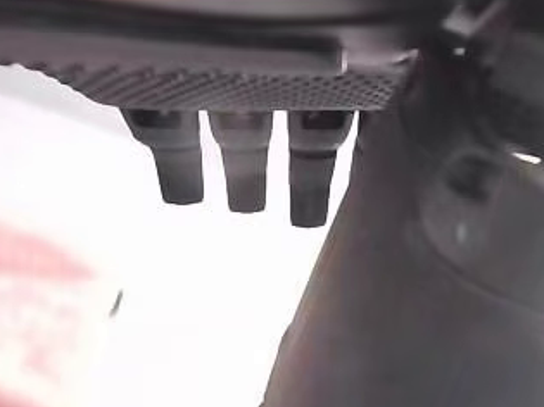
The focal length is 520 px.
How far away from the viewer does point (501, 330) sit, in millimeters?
70 millimeters
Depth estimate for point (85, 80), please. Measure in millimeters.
72 millimeters
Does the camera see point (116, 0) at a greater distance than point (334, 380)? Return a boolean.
false
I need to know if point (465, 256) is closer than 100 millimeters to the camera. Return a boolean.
true
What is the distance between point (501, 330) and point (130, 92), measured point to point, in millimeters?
63 millimeters
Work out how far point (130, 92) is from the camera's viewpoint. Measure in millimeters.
77 millimeters
